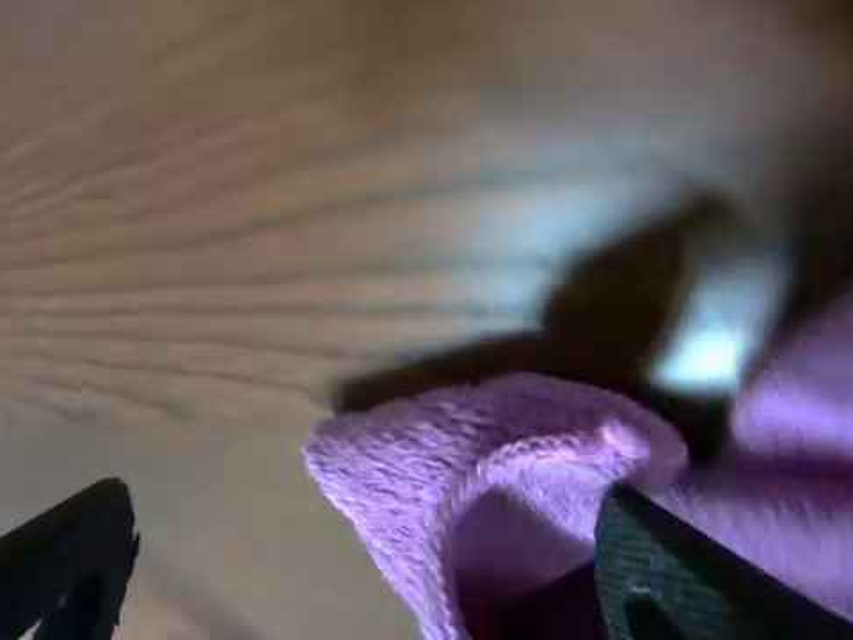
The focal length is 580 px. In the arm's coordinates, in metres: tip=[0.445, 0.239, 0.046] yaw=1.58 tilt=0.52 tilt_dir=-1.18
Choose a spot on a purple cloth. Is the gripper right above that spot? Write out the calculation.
Purple cloth: pixel (530, 445)
Where the gripper would land: (473, 344)
Offset right in the picture ≈ 0.021 m
Offset up in the picture ≈ 0.003 m
Picture right, in the arm's axes = (cos(yaw), sin(yaw)) = (cos(1.58), sin(1.58)) = (-0.009, 1.000)
Picture up, in the arm's axes = (-sin(yaw), cos(yaw)) = (-1.000, -0.009)
Move = offset right * picture right + offset up * picture up = 0.021 * (-0.009, 1.000) + 0.003 * (-1.000, -0.009) = (-0.003, 0.021) m
Target = tip + move = (0.445, 0.239) + (-0.003, 0.021) = (0.442, 0.260) m
Distance to move = sqrt((-0.003)^2 + 0.021^2) = 0.021 m
Lined up (within 0.02 m)? 0.021 >= 0.02, so no
